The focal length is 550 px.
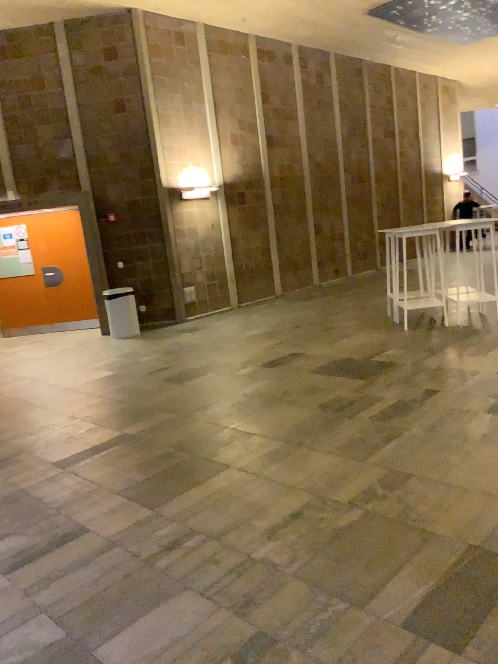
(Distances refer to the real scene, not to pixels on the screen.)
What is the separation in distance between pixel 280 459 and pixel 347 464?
423 mm

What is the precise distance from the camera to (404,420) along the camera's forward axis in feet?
12.3

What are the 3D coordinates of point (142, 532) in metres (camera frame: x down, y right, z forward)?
(1.03, -0.52, 2.74)

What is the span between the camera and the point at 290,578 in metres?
2.25

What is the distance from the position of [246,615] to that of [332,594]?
1.11 feet

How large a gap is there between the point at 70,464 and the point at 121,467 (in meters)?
0.40

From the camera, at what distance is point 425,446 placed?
3.30 m

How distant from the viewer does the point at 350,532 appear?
2516 millimetres

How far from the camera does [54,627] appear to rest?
214 centimetres

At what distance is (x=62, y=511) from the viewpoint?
3.05m

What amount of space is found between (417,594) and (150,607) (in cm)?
103

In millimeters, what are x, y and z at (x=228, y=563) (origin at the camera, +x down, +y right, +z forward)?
(1040, -86, 2408)

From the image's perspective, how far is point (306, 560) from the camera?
235cm

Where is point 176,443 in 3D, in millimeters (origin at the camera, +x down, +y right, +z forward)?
(822, -494, 3812)

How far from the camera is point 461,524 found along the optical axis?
2.47 m

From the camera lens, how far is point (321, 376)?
16.2 ft
